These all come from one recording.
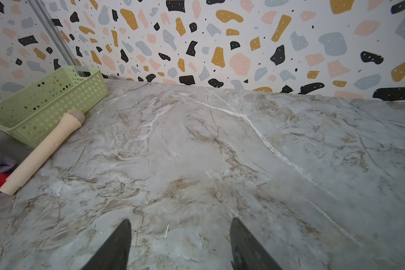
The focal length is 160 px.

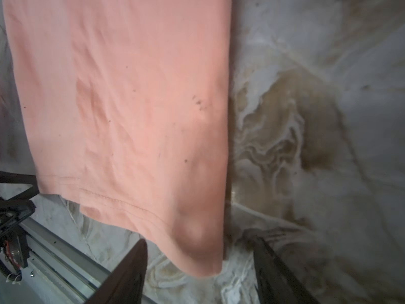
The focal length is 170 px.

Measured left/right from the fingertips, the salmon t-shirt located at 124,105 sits 0.05 meters to the left.
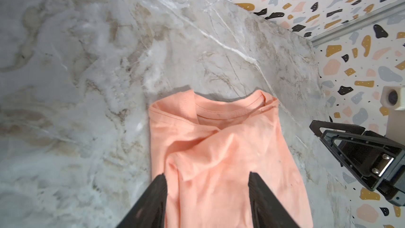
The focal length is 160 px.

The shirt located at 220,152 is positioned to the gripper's right.
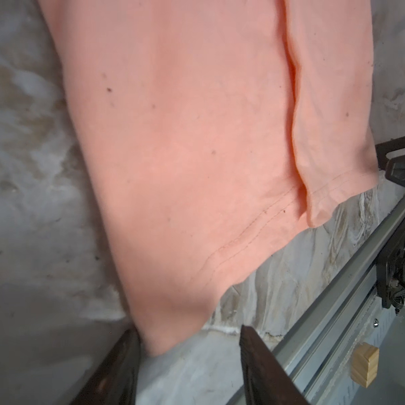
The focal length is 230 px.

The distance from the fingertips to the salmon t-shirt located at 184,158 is 0.07 meters.
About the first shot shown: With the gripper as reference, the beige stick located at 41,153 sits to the left.
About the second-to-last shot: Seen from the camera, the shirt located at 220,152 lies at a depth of 0.17 meters.
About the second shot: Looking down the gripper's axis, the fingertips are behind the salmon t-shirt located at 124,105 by 0.06 meters.
